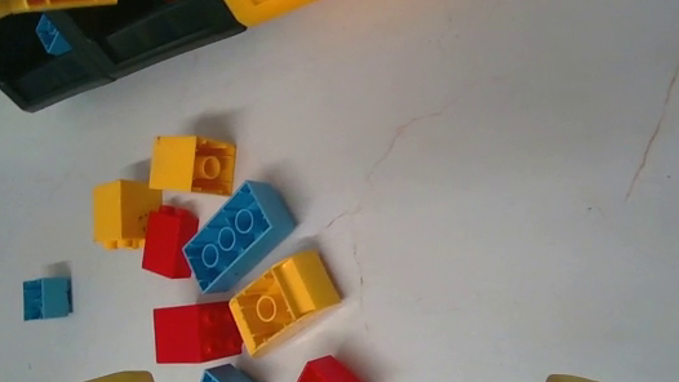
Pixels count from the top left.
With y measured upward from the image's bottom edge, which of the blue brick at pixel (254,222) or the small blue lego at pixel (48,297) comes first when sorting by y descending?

the blue brick

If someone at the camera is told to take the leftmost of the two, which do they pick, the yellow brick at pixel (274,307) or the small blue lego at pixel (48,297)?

the small blue lego

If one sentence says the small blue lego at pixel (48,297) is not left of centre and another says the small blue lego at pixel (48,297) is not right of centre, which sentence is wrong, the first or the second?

the first

